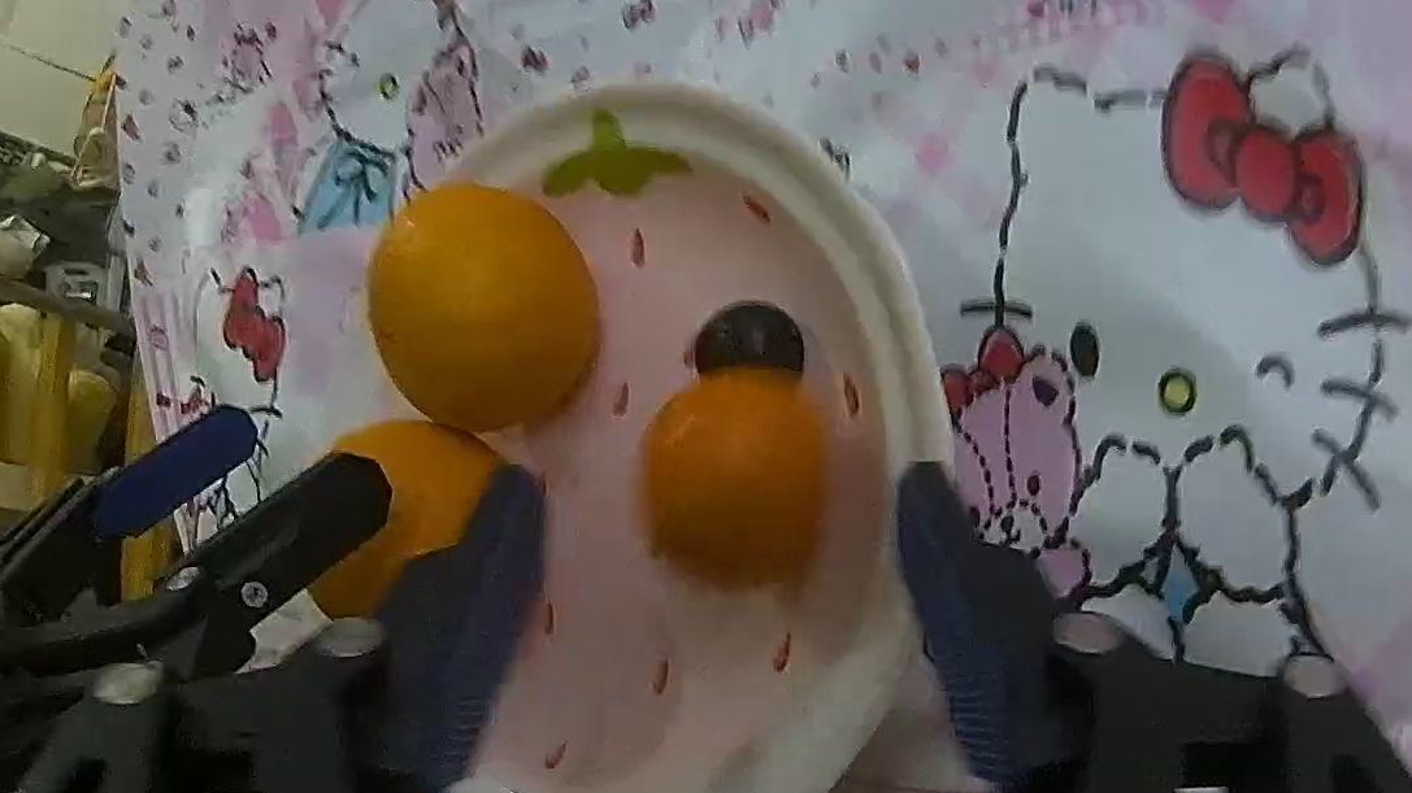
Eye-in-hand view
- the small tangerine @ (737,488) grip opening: 3.6cm
